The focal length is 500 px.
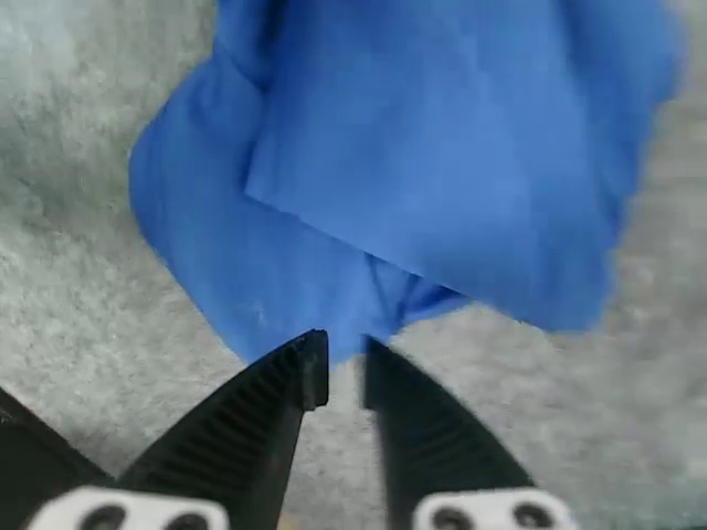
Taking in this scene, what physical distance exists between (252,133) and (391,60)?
53 mm

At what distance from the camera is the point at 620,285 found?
0.666ft

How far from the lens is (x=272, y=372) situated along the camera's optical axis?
0.114 meters

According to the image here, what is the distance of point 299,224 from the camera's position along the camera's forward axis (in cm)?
18.5

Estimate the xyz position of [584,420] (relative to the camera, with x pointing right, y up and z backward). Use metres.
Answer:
(0.102, -0.071, -0.230)

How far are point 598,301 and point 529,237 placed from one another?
0.043 meters

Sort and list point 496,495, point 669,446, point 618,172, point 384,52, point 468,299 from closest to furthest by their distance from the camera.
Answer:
point 496,495 → point 384,52 → point 618,172 → point 468,299 → point 669,446

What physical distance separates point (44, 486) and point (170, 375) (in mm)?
86

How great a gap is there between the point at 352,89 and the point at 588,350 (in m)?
0.147

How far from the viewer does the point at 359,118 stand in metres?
0.164

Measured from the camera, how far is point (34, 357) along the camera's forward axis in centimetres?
21.7

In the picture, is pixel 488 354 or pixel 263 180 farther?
pixel 488 354

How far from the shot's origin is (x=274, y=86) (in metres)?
0.165

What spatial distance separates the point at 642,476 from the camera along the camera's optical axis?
24.4 centimetres

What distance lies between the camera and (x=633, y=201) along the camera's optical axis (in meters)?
0.189

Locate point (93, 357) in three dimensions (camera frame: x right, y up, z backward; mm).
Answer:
(-118, -40, -217)

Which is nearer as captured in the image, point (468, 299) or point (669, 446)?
point (468, 299)

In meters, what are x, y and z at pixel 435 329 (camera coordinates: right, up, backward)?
(0.030, -0.027, -0.211)

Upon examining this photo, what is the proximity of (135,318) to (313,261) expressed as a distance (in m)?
0.083

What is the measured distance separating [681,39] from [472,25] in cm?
7.5

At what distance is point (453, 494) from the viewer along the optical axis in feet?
0.260

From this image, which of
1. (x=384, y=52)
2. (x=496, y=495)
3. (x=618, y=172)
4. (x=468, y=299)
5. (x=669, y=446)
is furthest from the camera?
(x=669, y=446)

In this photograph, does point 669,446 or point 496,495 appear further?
point 669,446
